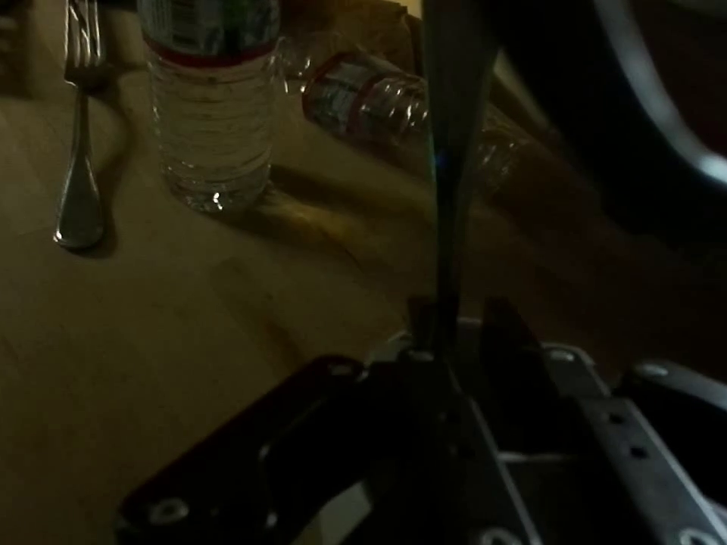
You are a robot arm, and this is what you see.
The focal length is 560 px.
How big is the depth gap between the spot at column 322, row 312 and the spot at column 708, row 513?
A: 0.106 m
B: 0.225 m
B: 0.225 m

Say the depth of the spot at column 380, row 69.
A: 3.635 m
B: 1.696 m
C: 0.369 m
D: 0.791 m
C: 0.369 m

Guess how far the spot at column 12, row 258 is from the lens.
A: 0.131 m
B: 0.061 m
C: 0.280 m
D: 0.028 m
C: 0.280 m

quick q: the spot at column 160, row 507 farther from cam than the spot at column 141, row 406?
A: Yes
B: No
B: No

